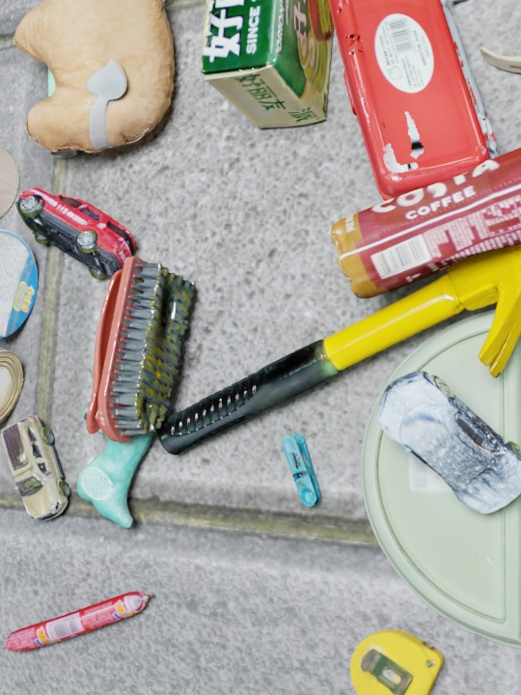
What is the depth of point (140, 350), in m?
0.681
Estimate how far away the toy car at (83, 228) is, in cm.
77.2
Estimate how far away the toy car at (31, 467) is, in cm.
77.2
